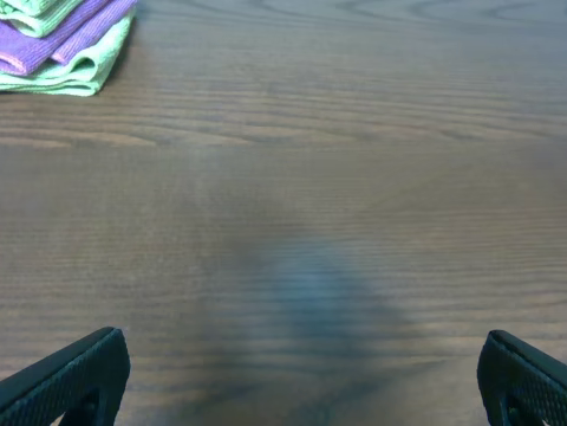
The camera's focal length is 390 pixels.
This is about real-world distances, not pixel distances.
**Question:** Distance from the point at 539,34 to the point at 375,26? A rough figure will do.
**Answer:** 216 mm

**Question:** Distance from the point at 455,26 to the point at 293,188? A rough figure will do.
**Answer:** 345 mm

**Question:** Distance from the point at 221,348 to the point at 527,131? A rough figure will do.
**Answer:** 327 mm

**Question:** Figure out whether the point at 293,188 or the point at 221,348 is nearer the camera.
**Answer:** the point at 221,348

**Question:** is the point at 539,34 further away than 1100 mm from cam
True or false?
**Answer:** false

